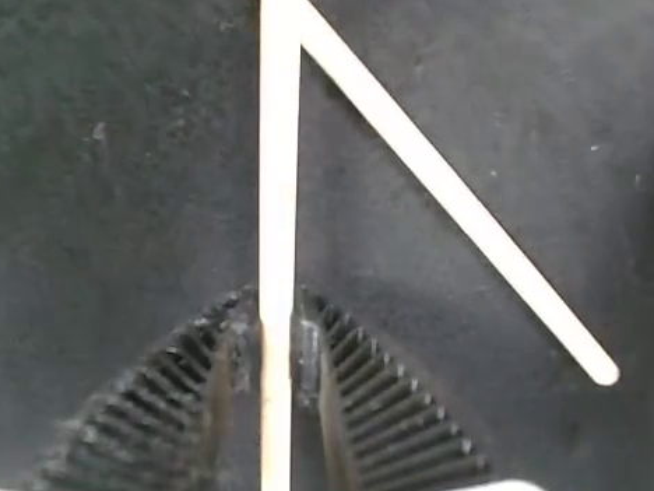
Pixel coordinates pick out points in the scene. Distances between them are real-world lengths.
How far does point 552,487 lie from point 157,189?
112 millimetres

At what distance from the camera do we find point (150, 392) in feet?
0.329

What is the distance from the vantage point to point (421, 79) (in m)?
0.114

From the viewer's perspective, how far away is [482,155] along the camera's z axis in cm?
11.9

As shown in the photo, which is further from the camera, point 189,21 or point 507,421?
point 507,421

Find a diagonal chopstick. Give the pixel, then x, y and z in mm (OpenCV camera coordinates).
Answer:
(446,189), at (23, -11, 120)

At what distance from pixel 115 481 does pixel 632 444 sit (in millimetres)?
115

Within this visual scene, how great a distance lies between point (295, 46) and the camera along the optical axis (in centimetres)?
11.0

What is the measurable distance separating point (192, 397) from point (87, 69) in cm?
6.0

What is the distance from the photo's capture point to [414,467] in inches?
3.57

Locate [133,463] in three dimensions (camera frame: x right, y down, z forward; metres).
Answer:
(-0.027, 0.030, 0.089)

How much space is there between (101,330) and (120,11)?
0.063 meters

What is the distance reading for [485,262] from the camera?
12.8 cm

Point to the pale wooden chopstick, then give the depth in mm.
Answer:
(281, 108), 115 mm

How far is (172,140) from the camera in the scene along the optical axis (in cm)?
11.6

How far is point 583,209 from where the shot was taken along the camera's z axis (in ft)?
0.408

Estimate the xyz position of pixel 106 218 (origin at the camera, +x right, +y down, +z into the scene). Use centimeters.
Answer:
(-4.2, -0.5, 12.2)

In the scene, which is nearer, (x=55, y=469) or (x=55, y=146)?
(x=55, y=469)

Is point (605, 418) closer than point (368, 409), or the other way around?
point (368, 409)
